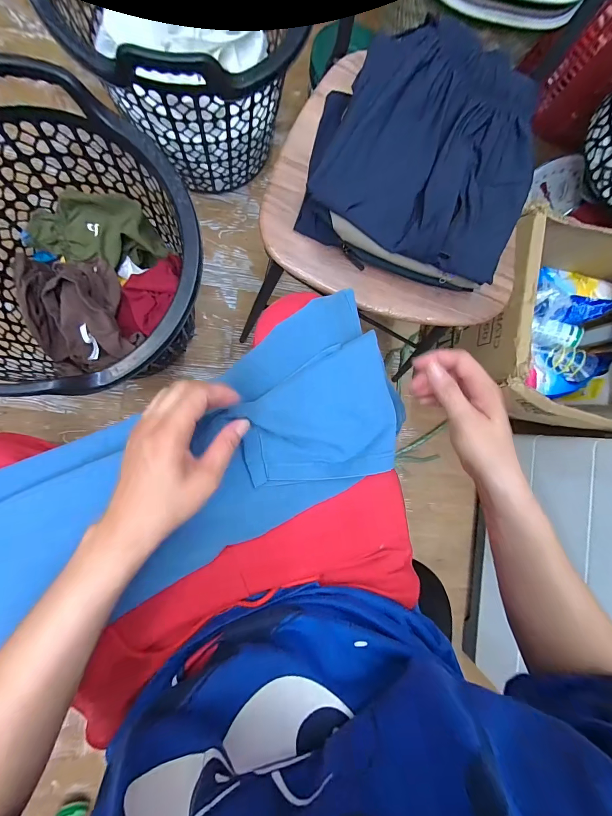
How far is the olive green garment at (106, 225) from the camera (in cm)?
67.5
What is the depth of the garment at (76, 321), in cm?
63.6
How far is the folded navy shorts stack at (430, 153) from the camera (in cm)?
42.5
